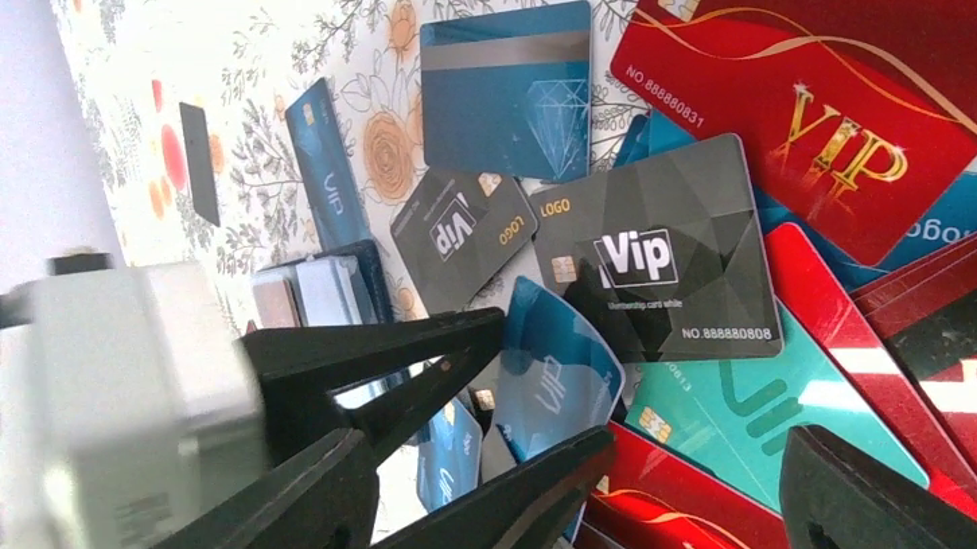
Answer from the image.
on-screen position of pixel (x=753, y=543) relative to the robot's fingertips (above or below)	Below
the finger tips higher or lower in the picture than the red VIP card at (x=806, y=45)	Lower
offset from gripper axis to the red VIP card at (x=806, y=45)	Right by 1.9 inches, then up by 2.3 inches
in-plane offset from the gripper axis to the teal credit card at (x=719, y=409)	Right by 1.5 inches, then down by 1.4 inches
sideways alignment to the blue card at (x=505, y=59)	Left by 1.1 inches
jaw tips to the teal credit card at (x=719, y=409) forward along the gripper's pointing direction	2.2 inches
